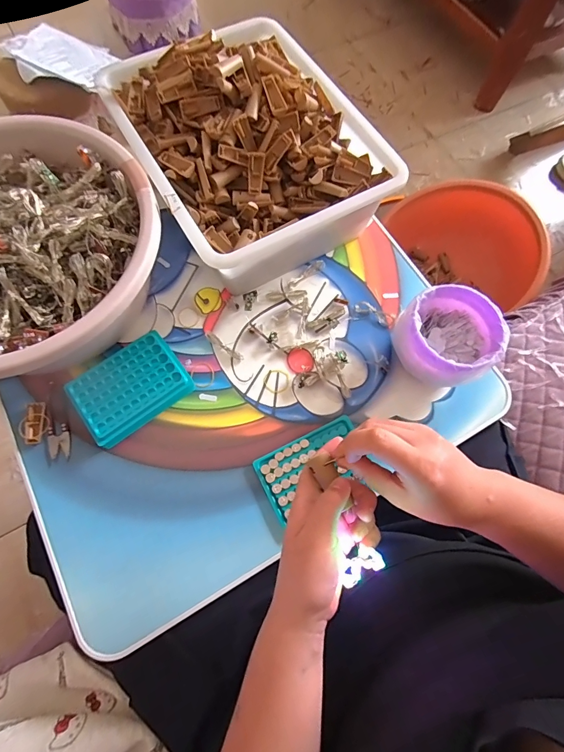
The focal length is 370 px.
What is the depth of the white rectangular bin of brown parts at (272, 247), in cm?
52.3
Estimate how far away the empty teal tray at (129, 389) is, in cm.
46.4
